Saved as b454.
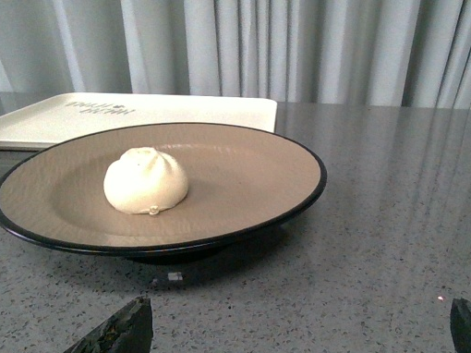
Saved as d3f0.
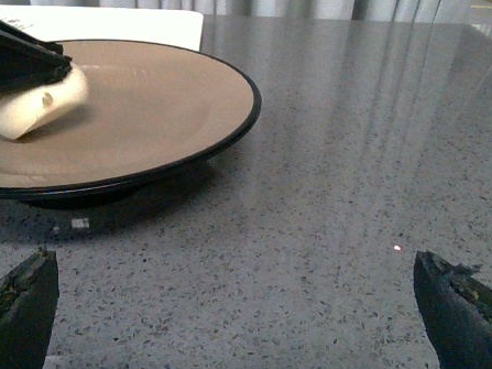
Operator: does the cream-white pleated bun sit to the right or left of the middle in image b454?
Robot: left
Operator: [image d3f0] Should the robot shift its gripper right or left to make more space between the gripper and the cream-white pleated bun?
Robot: right
